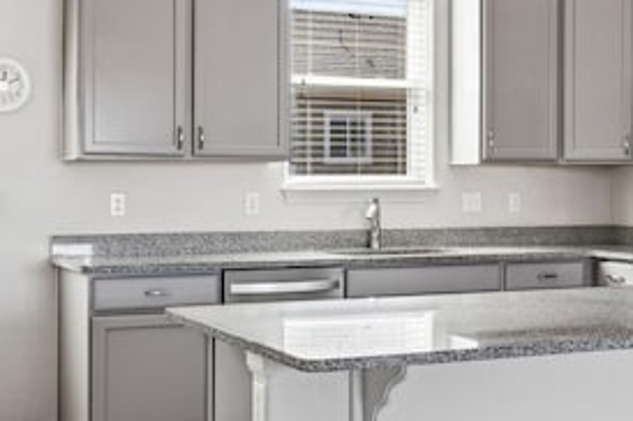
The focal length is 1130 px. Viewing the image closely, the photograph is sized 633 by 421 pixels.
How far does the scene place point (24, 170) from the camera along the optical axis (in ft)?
16.5

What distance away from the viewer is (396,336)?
2.59 metres

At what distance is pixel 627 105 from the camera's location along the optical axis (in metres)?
5.67

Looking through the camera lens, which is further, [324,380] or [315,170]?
[315,170]

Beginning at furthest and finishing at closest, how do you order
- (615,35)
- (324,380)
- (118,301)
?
(615,35), (118,301), (324,380)

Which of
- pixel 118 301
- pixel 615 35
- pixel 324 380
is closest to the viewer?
pixel 324 380

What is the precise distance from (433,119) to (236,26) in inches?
51.5

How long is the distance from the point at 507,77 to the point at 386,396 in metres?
3.35

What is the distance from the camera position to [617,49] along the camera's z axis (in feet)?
18.7

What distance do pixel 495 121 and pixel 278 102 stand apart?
118 cm

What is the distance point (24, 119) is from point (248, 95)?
100 centimetres

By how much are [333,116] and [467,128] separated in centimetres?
69

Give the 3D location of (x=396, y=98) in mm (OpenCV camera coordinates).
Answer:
(419, -589, 5892)

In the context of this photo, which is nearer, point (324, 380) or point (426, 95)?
point (324, 380)

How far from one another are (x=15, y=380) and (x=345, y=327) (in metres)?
2.78

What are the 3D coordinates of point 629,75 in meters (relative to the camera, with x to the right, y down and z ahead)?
(1.59, -0.68, 5.67)

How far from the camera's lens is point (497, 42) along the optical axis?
5650 mm

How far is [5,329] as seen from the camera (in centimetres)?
505

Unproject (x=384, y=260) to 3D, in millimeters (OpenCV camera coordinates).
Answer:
(310, 225, 5110)

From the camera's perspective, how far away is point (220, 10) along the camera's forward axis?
199 inches

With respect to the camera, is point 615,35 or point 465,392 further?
point 615,35

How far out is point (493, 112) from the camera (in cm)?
566

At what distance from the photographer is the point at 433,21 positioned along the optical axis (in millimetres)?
5875
